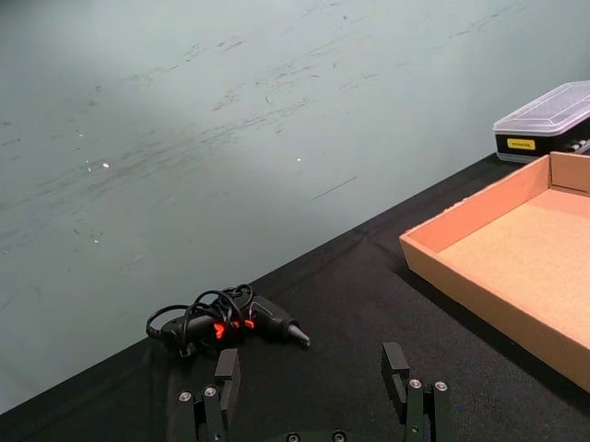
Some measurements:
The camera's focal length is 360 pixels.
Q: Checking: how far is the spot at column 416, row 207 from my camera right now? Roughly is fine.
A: 47 centimeters
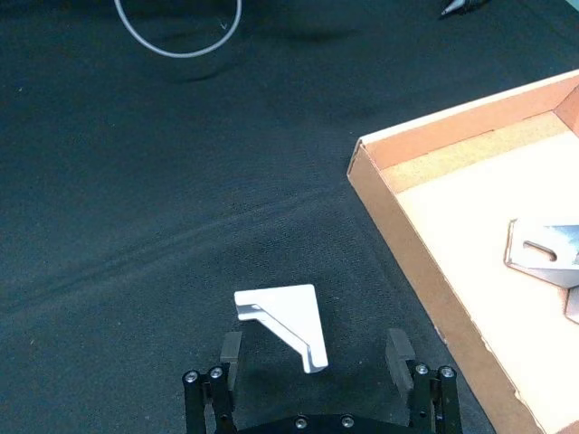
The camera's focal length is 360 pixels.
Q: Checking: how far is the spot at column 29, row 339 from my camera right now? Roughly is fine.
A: 19 centimeters
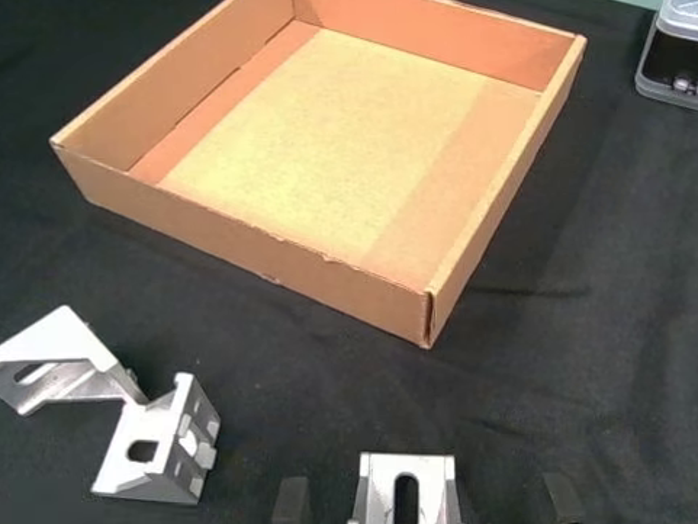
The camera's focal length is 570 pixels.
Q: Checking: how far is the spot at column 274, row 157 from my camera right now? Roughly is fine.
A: 32 centimeters
